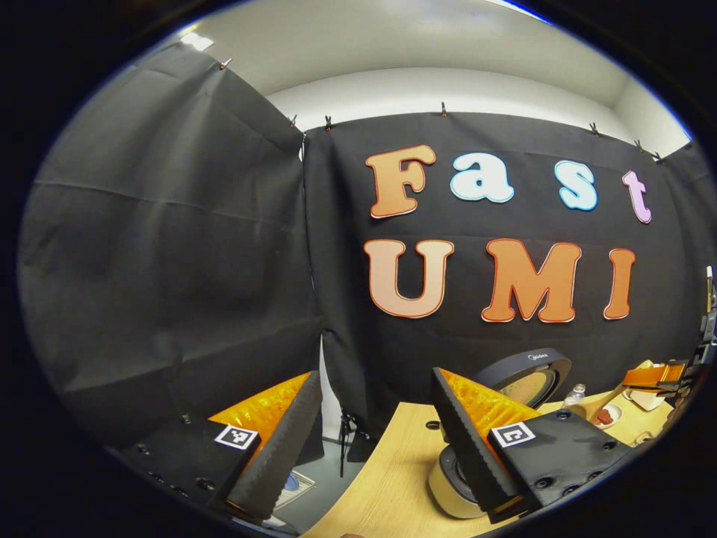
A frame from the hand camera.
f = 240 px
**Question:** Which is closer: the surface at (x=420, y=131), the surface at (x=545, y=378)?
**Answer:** surface at (x=545, y=378)

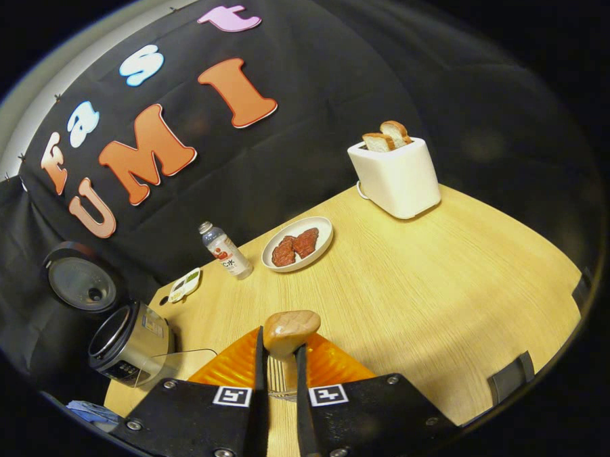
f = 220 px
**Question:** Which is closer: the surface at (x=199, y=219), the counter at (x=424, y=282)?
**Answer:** counter at (x=424, y=282)

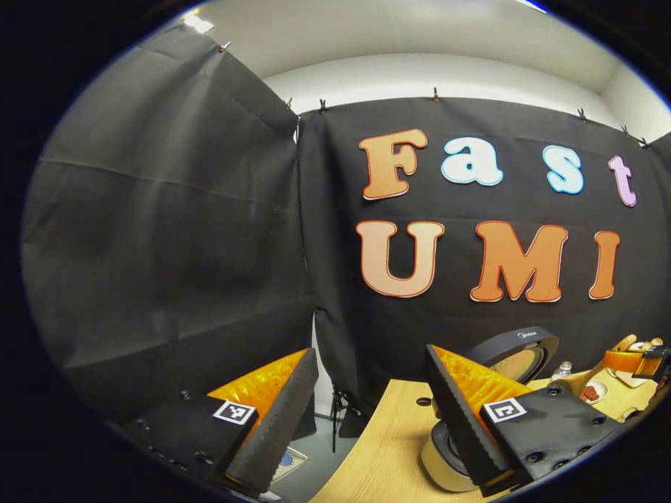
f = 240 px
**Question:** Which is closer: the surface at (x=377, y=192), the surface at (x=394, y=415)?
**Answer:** surface at (x=394, y=415)

